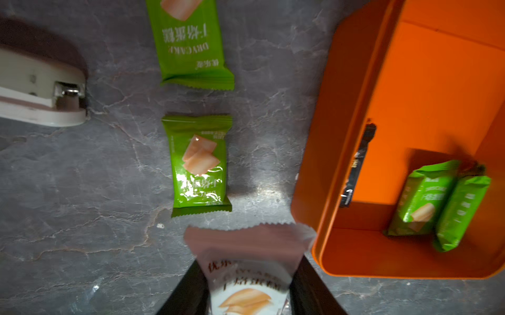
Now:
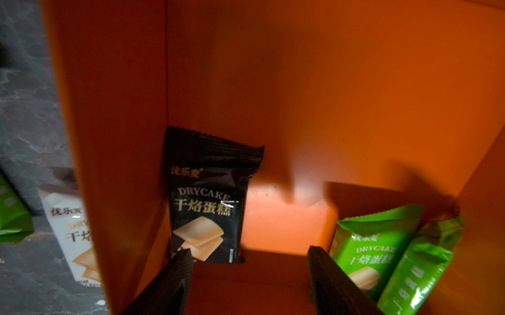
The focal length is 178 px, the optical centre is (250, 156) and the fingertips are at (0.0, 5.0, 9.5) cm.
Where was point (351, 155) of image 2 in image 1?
[420, 130]
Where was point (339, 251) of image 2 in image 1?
[413, 192]
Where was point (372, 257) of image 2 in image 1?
[433, 195]
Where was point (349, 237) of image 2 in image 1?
[422, 180]
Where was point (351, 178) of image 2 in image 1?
[418, 145]
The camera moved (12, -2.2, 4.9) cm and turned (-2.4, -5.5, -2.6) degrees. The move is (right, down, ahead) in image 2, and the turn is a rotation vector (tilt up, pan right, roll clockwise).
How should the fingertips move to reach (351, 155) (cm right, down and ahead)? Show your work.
Match in image 1: (420, 130)
Lens distortion: small
Corrected for the turn = (420, 130) rotated by (2.4, 5.5, 2.6) degrees = (459, 128)
Parallax in x = 459 - 351 = 108 px
Pixels from centre = 459 - 250 = 209 px
Depth = (focal length * move right - pixels from centre * move ahead) / parallax = (178 * 12 - 209 * 4.9) / 108 = (2136 - 1024.1) / 108 = 1111.9 / 108 = 10.3 cm
Right of the camera = (x - centre x) * depth / focal length = (351 - 250) * 10.3 / 178 = 5.8 cm
Down from the camera = (y - centre y) * depth / focal length = (155 - 156) * 10.3 / 178 = -0.1 cm
From the fingertips = (right, down, depth) - fingertips = (5.8, -0.1, 10.3) - (0.0, 5.0, 9.5) = (5.8, -5.1, 0.8) cm
Between the fingers? no
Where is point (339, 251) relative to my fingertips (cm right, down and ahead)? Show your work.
Match in image 1: (413, 192)
Lens distortion: small
Corrected for the turn = (413, 192) rotated by (2.4, 5.5, 2.6) degrees = (444, 196)
Parallax in x = 444 - 339 = 105 px
Pixels from centre = 444 - 250 = 194 px
Depth = (focal length * move right - pixels from centre * move ahead) / parallax = (178 * 12 - 194 * 4.9) / 105 = (2136 - 950.6) / 105 = 1185.4 / 105 = 11.3 cm
Right of the camera: about 5.7 cm
Down from the camera: about 5.7 cm
From the fingertips = (right, down, depth) - fingertips = (5.7, 5.7, 11.3) - (0.0, 5.0, 9.5) = (5.7, 0.7, 1.8) cm
Between the fingers? no
